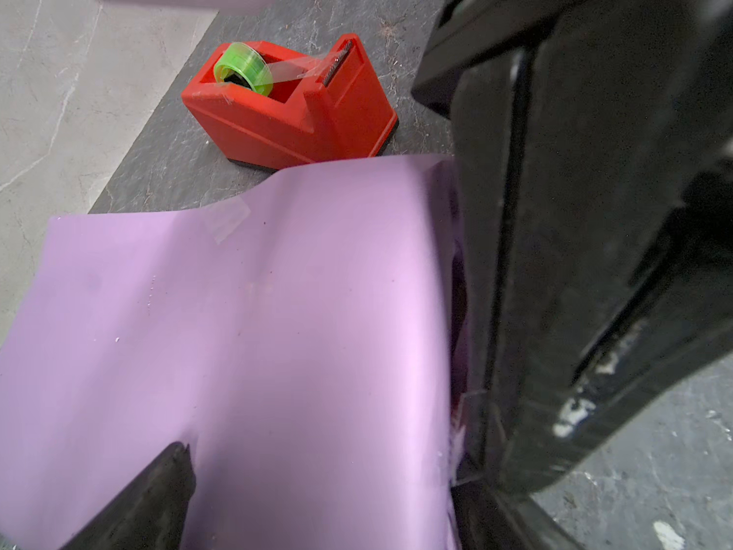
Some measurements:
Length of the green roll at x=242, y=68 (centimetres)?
About 3.8 centimetres

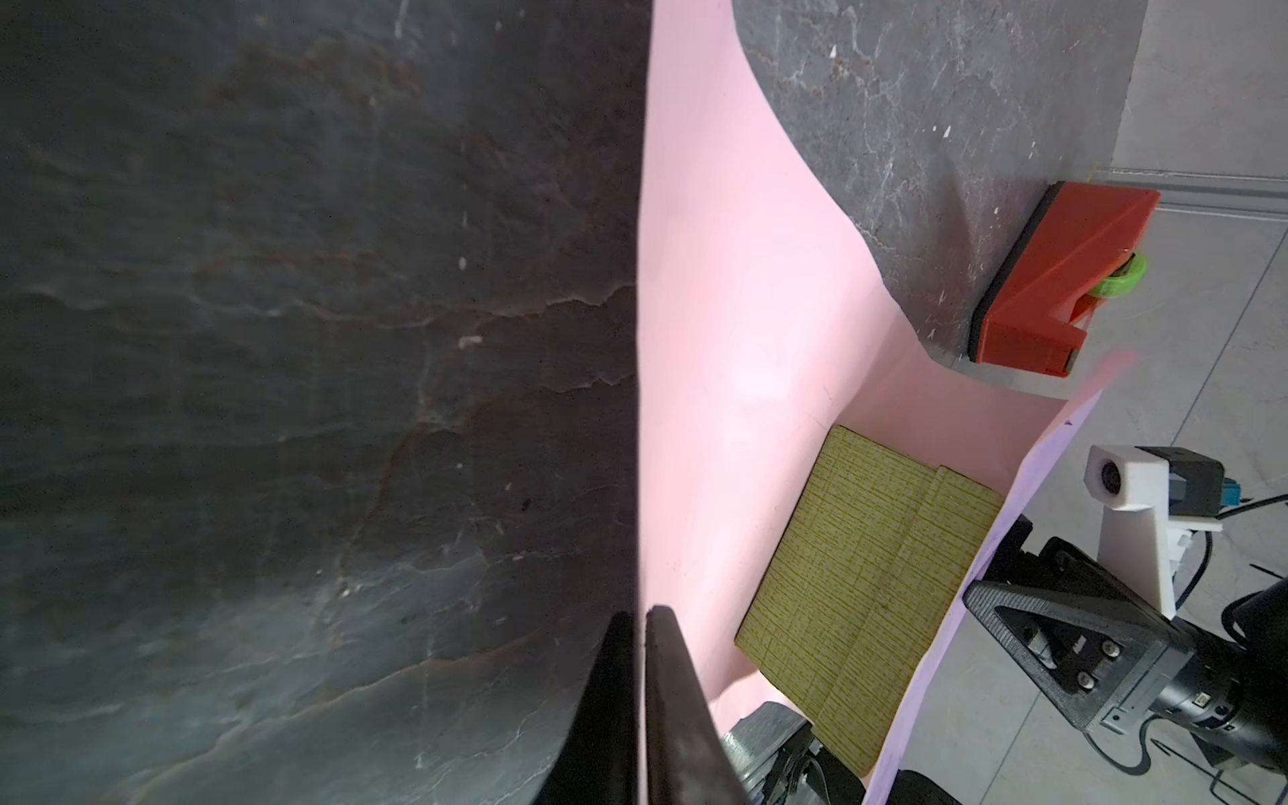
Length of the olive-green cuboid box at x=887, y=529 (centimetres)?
About 12.2 centimetres

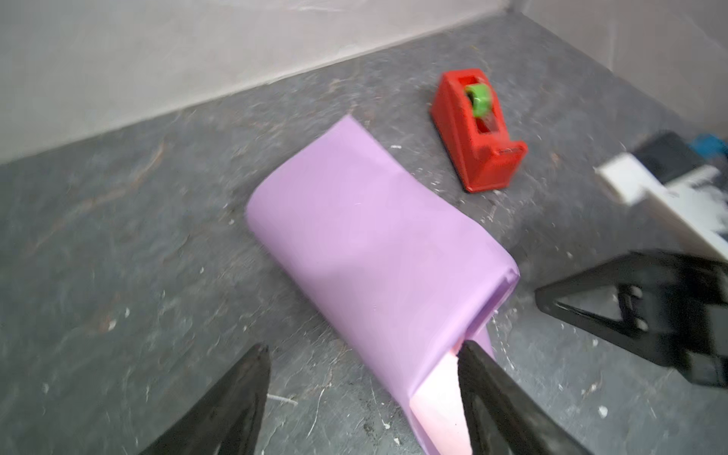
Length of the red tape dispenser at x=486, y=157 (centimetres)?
About 16.0 centimetres

